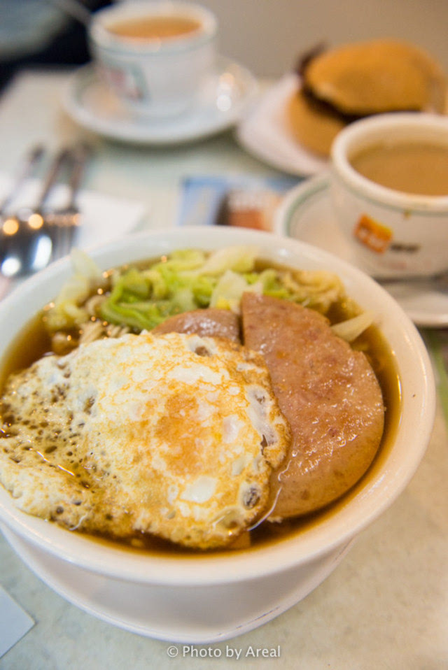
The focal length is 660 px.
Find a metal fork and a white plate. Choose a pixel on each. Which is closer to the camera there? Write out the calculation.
Metal fork: at (71, 210), depth ≈ 42.3 cm
White plate: at (162, 131), depth ≈ 49.1 cm
Depths: 42.3 < 49.1
Answer: metal fork
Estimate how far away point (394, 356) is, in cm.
29.7
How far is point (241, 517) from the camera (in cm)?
25.5
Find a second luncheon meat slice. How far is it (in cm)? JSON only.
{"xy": [315, 401], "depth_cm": 27.9}
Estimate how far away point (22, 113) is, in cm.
55.4
